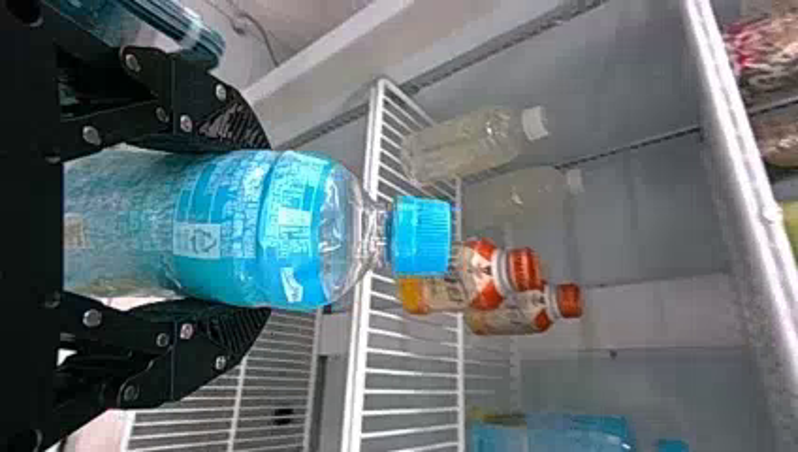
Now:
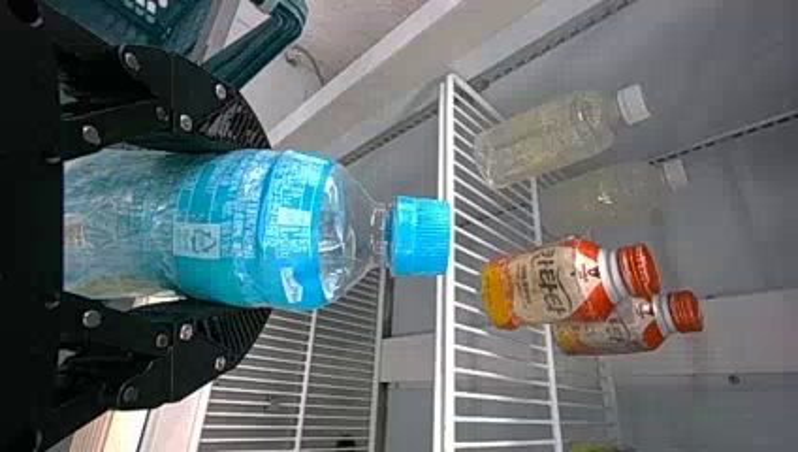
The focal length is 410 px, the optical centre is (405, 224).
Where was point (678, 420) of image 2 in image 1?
[567, 389]
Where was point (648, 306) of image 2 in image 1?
[540, 295]
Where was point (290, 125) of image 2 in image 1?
hidden
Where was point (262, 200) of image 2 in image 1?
moved
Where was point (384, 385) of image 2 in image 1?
[323, 358]
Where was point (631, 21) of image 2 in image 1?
[540, 47]
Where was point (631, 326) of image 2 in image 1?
[526, 312]
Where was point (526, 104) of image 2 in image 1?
[453, 109]
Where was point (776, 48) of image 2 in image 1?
[657, 80]
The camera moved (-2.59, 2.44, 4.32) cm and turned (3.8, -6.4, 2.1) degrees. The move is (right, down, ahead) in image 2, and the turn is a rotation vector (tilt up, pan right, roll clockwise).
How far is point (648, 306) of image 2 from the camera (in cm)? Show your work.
Same point in image 1: (540, 295)
Lens distortion: small
With the camera's turn undone = (540, 295) rotated by (-3.8, 6.4, -2.1) degrees = (598, 321)
Parallax in x = 598 − 648 = -50 px
Pixels from centre = 598 − 405 = 193 px
Depth = (focal length × move right − pixels from centre × move ahead) ÷ parallax = (410 × (-2.59) − 193 × 4.32) ÷ (-50) = (-1061.9 − 833.76) ÷ (-50) = -1895.66 ÷ (-50) = 37.9 cm
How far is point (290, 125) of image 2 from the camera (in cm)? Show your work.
Same point in image 1: hidden, so can't triangulate
Estimated depth ≈ 53.6 cm
